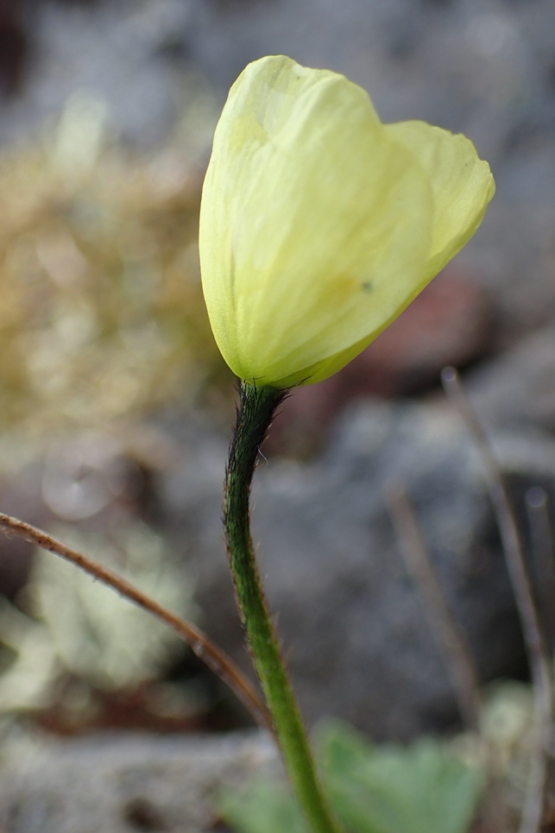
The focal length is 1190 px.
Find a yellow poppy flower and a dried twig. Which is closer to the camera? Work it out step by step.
Yellow poppy flower: pixel (324, 221), depth ≈ 9.1 cm
Dried twig: pixel (438, 608), depth ≈ 13.9 cm
Depths: 9.1 < 13.9
Answer: yellow poppy flower
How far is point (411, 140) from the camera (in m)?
0.09
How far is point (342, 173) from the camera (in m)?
0.09
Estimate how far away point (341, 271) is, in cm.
9.2
